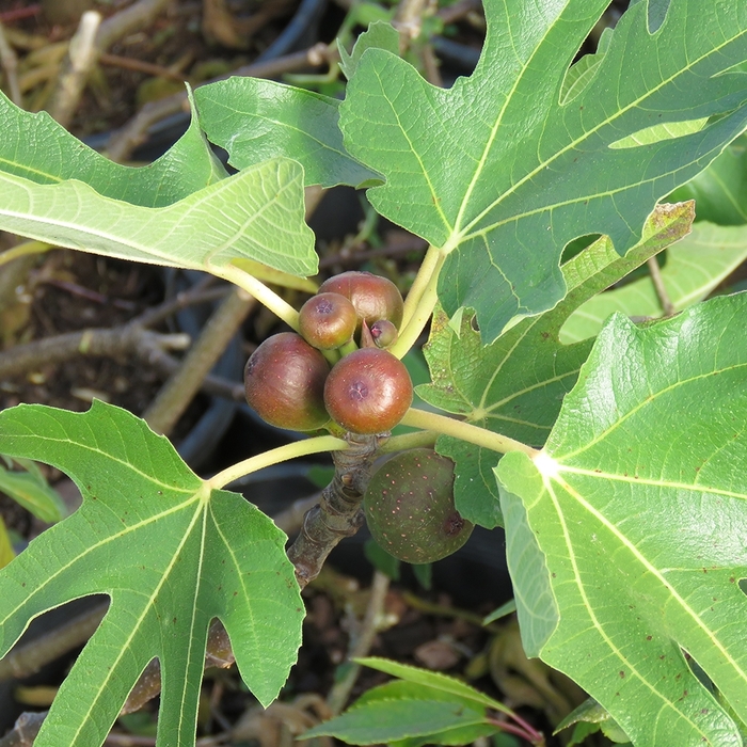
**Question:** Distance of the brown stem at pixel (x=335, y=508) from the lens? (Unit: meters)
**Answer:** about 0.457 meters

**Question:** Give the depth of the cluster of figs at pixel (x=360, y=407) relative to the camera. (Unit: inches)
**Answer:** about 15.8 inches

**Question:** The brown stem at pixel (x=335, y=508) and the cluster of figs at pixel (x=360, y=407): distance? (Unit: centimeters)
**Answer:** about 6.7 centimeters

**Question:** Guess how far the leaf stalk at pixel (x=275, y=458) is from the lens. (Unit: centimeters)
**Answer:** about 43.1 centimeters

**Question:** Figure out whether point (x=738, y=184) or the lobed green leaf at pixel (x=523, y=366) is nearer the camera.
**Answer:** the lobed green leaf at pixel (x=523, y=366)

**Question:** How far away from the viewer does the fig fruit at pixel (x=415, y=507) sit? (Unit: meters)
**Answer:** about 0.449 meters

